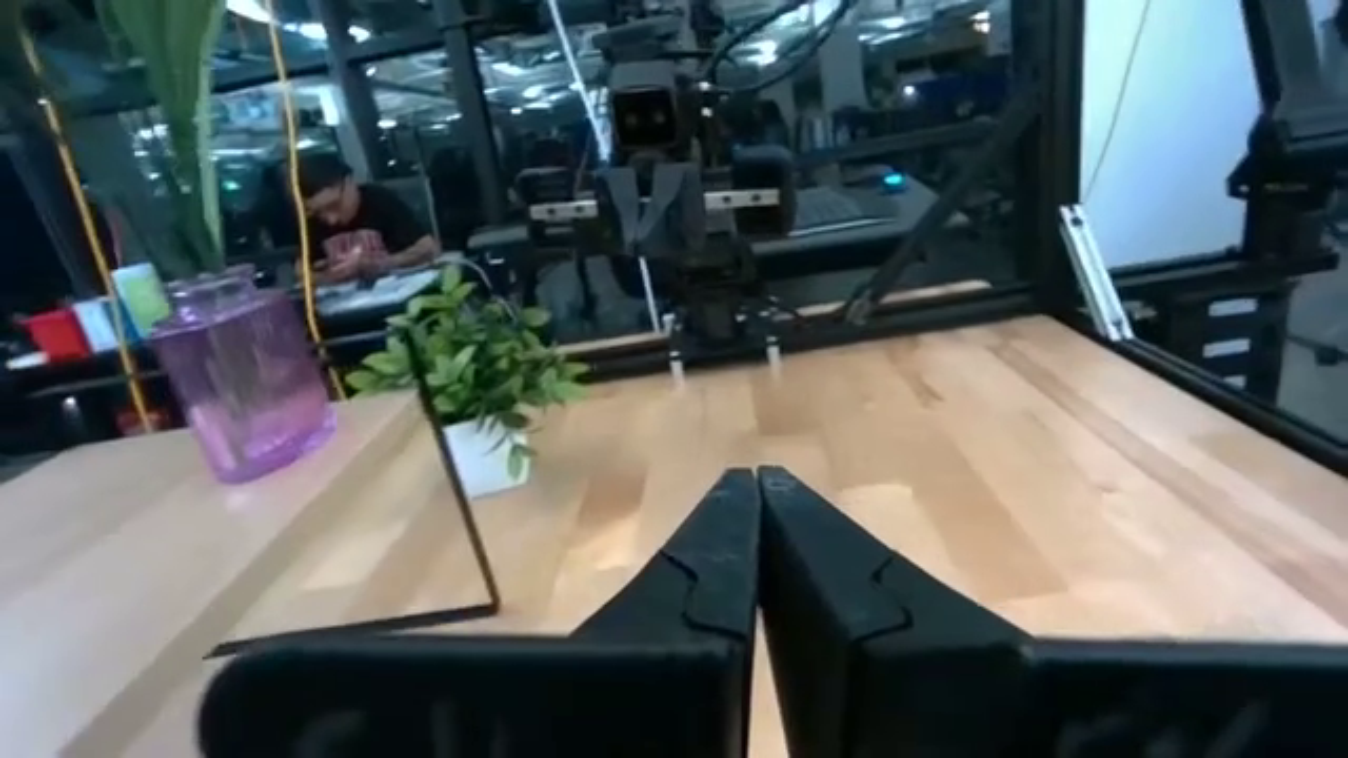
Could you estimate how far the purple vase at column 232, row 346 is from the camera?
Approx. 27.2 cm
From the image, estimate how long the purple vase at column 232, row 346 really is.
Approx. 8.3 cm
